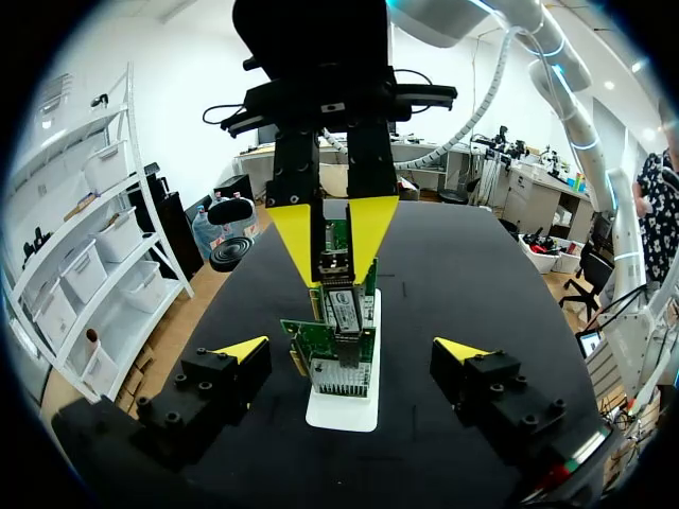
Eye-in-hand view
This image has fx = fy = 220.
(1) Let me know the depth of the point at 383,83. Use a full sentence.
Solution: The camera sees the point at 383,83 at a depth of 0.09 meters.
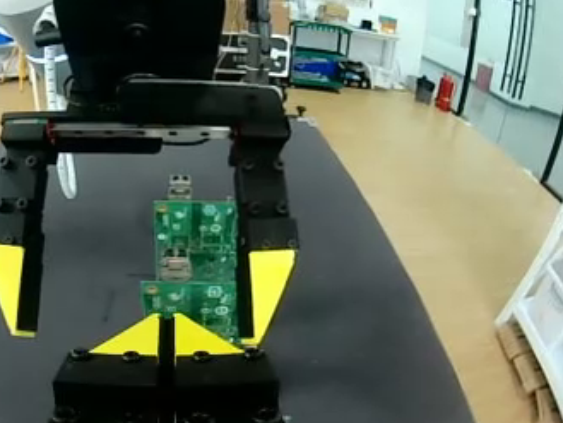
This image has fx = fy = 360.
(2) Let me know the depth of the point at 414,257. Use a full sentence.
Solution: The camera sees the point at 414,257 at a depth of 1.68 meters.
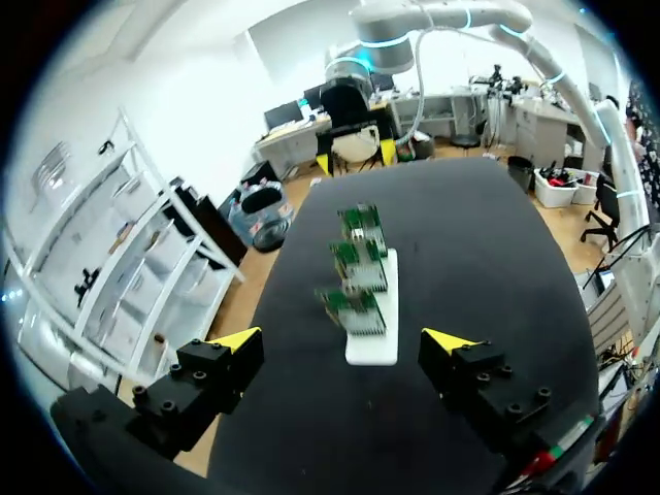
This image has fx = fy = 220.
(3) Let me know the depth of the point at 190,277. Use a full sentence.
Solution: The camera sees the point at 190,277 at a depth of 1.41 meters.
